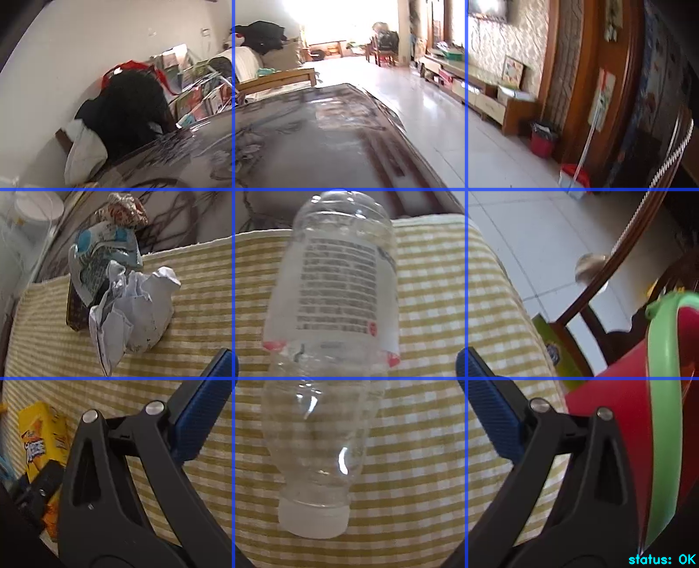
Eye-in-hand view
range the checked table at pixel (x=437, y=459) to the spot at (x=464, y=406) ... 3.2 cm.
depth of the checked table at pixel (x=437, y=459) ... 10.8 cm.
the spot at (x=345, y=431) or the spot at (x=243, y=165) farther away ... The spot at (x=243, y=165).
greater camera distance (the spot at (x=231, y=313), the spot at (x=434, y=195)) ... The spot at (x=434, y=195).
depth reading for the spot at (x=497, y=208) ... 129.1 cm.
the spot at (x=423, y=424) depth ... 12.0 cm.
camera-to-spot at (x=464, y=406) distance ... 12.2 cm.
